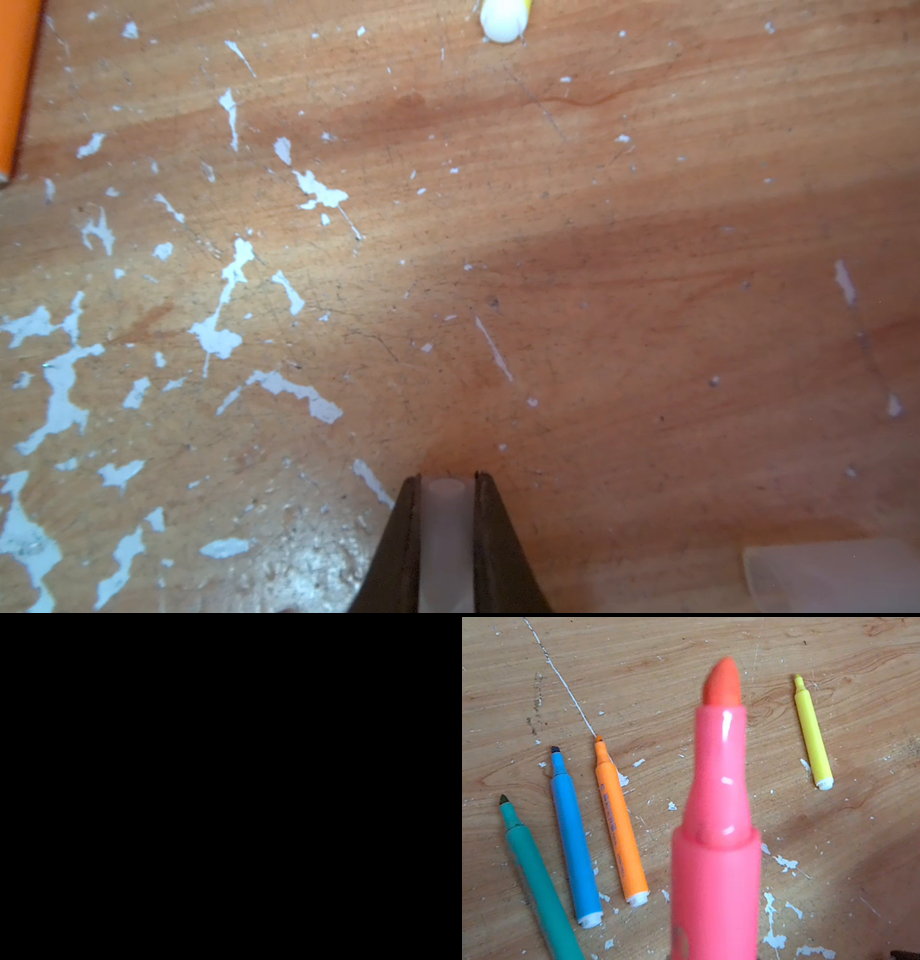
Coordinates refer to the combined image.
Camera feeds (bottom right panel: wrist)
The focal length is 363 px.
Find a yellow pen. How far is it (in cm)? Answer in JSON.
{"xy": [812, 736], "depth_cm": 34.0}
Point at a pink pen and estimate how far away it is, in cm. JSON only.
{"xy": [716, 854], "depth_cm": 5.6}
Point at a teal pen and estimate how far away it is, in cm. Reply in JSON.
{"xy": [543, 899], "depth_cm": 22.0}
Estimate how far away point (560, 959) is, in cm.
21.0
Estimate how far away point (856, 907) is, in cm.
28.7
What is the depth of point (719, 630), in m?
0.387
